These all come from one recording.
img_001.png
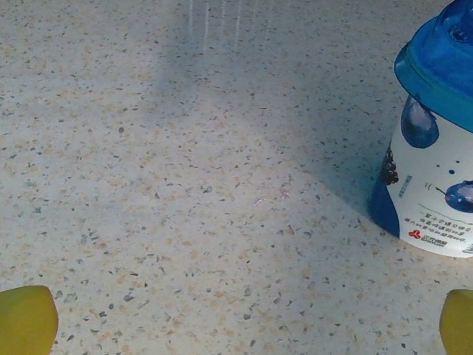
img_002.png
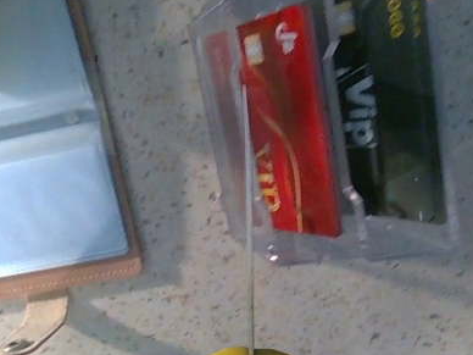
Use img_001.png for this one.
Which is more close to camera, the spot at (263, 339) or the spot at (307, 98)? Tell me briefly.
The spot at (263, 339).
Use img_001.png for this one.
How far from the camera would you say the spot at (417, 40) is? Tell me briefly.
It's about 15.0 cm away.
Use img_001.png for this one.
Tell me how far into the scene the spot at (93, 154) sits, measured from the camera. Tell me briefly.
I'd estimate 22.8 cm.
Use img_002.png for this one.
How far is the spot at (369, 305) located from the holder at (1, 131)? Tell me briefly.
Around 19.3 cm, point to point.
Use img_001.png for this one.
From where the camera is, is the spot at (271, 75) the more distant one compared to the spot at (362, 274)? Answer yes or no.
yes
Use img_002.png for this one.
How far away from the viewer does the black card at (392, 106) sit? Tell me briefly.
Depth: 16.6 cm.
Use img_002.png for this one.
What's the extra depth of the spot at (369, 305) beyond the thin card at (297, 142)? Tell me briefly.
Around 5.5 cm, I think.
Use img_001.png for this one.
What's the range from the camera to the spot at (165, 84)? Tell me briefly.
The spot at (165, 84) sits about 27.7 cm away.
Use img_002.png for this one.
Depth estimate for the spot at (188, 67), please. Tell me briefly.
21.8 cm, roughly.
